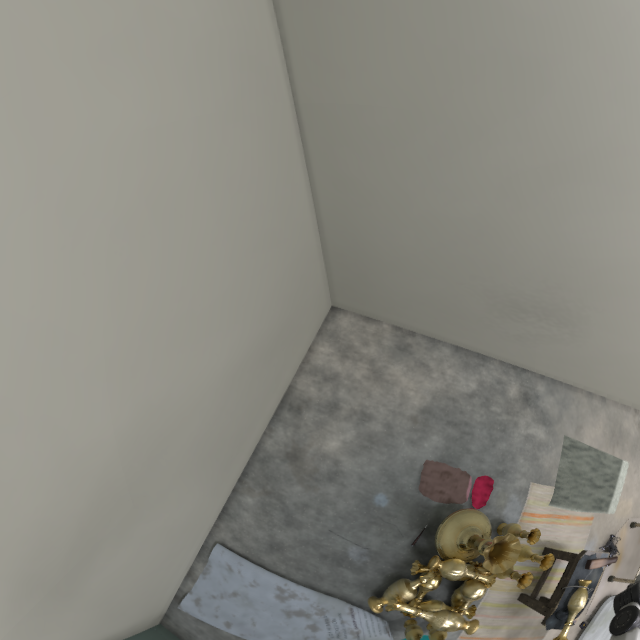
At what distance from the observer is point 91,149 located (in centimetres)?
26.6

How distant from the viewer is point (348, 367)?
1.34 m

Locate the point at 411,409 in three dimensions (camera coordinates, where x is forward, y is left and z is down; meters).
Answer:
(1.178, -0.421, 0.412)

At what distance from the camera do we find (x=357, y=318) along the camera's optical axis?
1.48 m

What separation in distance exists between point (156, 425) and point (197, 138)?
679mm

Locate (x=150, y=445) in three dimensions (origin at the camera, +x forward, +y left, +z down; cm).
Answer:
(57.1, 44.0, 32.6)

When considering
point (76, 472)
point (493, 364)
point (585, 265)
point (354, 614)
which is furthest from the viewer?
point (493, 364)

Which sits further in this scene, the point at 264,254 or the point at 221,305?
the point at 264,254

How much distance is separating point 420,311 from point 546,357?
70.3cm

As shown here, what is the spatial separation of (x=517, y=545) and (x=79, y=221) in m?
1.26

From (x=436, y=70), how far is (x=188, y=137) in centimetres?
58.8

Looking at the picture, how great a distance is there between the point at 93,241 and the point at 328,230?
0.88 metres

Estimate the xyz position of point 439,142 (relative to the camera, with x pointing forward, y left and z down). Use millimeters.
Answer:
(589, -322, -479)

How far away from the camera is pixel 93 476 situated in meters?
0.40

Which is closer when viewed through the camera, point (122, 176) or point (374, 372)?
point (122, 176)

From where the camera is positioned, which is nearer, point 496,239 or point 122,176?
point 122,176

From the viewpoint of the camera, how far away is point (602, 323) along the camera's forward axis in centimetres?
68.8

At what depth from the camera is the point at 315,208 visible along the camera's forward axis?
1008 mm

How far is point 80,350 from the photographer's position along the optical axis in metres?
0.36

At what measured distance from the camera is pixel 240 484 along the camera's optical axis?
1.08 m

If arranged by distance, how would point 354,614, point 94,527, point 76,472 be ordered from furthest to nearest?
point 354,614 > point 94,527 > point 76,472

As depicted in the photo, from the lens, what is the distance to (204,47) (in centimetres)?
33.0

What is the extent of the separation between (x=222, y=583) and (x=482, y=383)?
1.59 m
